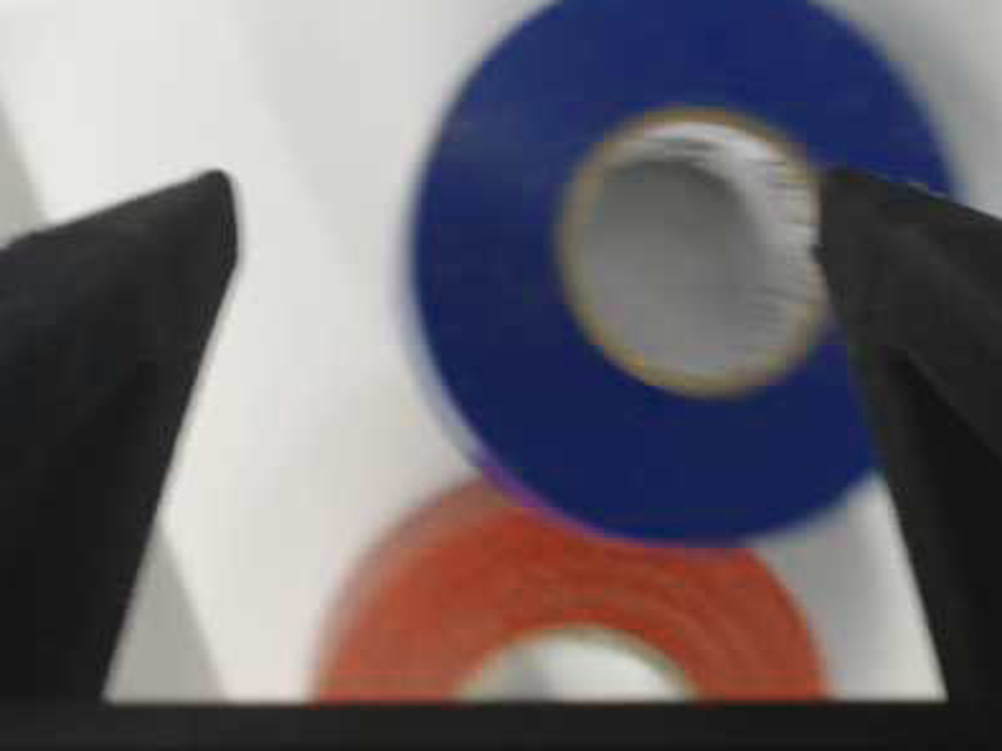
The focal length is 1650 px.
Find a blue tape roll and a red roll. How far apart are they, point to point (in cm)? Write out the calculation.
Blue tape roll: at (645, 460), depth ≈ 20.5 cm
Red roll: at (475, 574), depth ≈ 22.1 cm
Gap in the image plane ≈ 2.8 cm
Depth gap = 22.1 - 20.5 = 1.6 cm
Total distance = sqrt(gap in the image plane^2 + depth gap^2) = sqrt(2.8^2 + 1.6^2) = 3.2 cm
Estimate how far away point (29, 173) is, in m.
0.225
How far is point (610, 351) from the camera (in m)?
0.207
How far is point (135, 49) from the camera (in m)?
0.225
